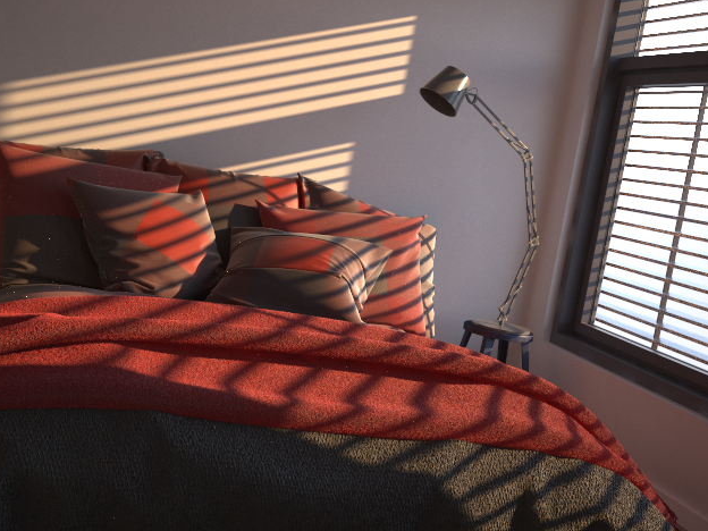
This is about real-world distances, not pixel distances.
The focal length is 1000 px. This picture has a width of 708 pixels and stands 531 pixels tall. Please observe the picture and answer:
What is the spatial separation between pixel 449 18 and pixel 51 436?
3.16 m

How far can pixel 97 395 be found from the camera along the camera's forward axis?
2.41 meters

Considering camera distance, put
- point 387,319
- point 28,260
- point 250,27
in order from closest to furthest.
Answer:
point 28,260, point 387,319, point 250,27

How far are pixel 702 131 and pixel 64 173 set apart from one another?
8.61 feet

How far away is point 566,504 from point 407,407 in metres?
0.50

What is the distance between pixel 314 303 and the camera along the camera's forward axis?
3669 millimetres

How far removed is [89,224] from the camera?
147 inches

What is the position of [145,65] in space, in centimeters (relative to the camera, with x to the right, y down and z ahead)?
(-91, -88, 448)

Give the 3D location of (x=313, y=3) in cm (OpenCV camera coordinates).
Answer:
(-18, -120, 464)

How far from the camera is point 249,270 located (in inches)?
147

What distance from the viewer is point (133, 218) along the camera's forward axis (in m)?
3.78

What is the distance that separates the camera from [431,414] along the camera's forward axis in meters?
2.69

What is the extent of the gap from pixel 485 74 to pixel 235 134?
1267mm

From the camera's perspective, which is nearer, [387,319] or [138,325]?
[138,325]

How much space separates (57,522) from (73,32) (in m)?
2.67

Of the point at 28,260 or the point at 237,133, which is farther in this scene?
the point at 237,133

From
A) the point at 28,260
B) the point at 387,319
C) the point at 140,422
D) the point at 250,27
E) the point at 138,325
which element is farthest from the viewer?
the point at 250,27

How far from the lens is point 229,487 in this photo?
7.87 feet

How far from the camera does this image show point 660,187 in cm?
447

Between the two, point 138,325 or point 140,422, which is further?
point 138,325

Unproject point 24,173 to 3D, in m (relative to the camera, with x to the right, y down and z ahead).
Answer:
(-1.22, -0.34, 3.84)

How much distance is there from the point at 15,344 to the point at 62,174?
1486mm

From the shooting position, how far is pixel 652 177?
4.54 metres
